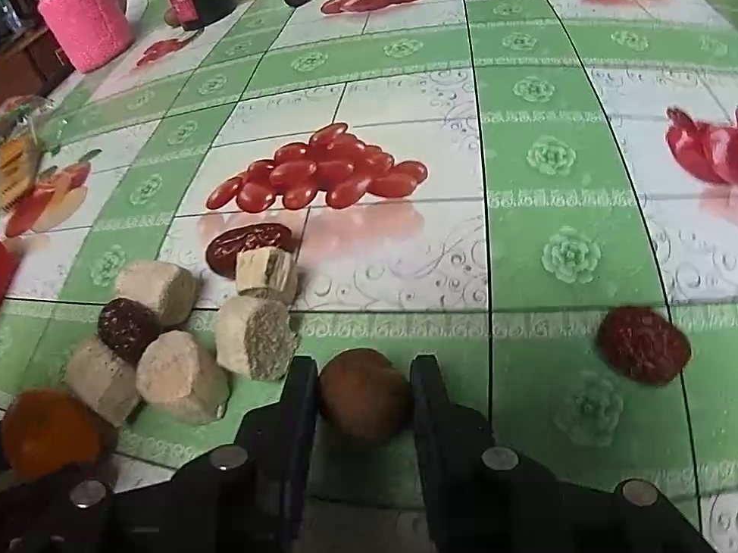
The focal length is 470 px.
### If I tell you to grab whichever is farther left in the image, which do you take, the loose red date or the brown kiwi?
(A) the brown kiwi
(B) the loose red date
(A) the brown kiwi

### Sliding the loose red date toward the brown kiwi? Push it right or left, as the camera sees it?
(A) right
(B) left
(B) left

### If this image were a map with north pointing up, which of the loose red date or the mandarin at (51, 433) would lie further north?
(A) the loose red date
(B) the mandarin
(A) the loose red date

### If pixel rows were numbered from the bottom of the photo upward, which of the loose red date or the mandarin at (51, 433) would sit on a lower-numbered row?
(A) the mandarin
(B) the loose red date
(A) the mandarin

